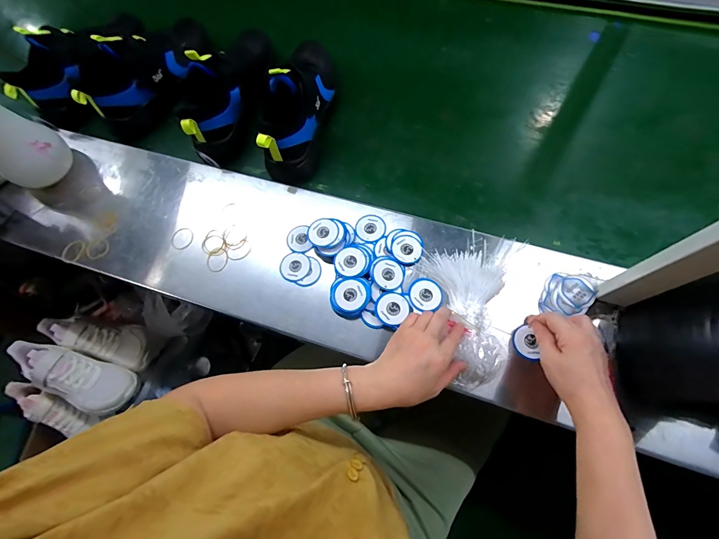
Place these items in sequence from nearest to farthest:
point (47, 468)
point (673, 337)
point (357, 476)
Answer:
point (47, 468), point (357, 476), point (673, 337)

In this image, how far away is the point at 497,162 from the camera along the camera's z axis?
0.61m

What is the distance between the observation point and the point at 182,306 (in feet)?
2.51

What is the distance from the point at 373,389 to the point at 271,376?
116 mm

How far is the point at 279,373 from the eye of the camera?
1.289 ft

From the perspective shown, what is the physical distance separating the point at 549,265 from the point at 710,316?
0.18 meters

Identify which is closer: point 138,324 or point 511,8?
point 511,8

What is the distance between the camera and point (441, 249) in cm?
51.5

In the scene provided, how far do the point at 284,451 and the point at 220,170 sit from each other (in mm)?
486

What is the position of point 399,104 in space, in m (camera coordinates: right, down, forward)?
(0.079, -0.330, 0.686)

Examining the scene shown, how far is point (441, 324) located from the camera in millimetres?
418

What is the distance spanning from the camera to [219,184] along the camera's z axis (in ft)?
1.95

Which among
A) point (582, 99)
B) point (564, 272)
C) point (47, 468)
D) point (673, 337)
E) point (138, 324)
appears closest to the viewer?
point (47, 468)

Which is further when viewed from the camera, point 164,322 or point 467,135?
point 164,322

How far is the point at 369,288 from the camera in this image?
495 mm

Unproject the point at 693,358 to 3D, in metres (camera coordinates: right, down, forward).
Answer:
(0.347, 0.092, 0.357)

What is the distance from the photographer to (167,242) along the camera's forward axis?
22.02 inches

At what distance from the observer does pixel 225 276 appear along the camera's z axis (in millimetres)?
533

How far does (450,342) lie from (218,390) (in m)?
0.27

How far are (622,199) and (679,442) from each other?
359 millimetres

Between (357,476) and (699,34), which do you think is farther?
(699,34)

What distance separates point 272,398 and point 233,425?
4.4cm

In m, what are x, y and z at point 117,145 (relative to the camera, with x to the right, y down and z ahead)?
(-0.425, -0.217, 0.602)
